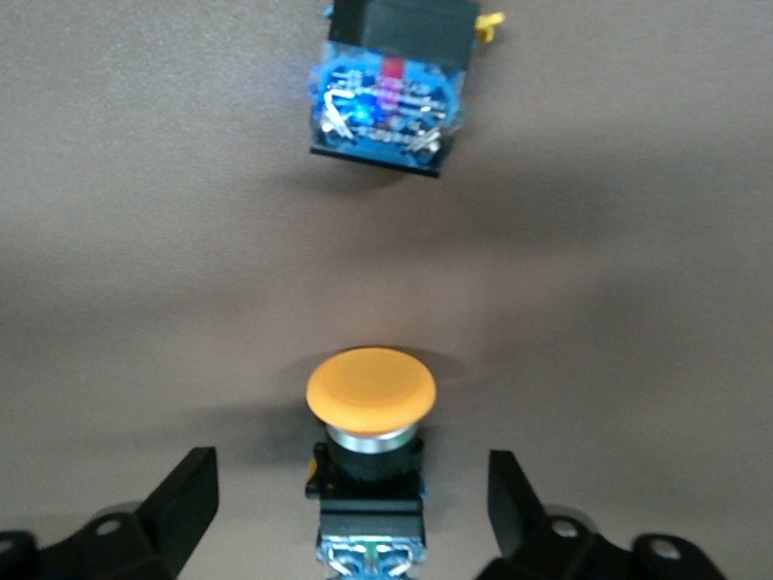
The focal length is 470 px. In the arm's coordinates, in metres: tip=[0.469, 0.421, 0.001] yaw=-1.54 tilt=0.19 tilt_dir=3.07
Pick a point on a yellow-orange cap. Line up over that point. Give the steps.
Yellow-orange cap: at (371, 393)
Going straight down, the gripper lands at: (358, 462)
Error right in the image ≈ 0.006 m
Error up in the image ≈ 0.037 m
Image right, in the arm's axes = (cos(yaw), sin(yaw)) = (cos(-1.54), sin(-1.54)) = (0.031, -1.000)
Image up, in the arm's axes = (-sin(yaw), cos(yaw)) = (1.000, 0.031)
Move = error right * image right + error up * image up = 0.006 * (0.031, -1.000) + 0.037 * (1.000, 0.031) = (0.037, -0.005) m
Target = tip + move = (0.469, 0.421) + (0.037, -0.005) = (0.506, 0.416) m
Length of the move = sqrt(0.037^2 + (-0.005)^2) = 0.037 m
Lined up before the move (within 0.02 m)? 0.037 >= 0.02, so no
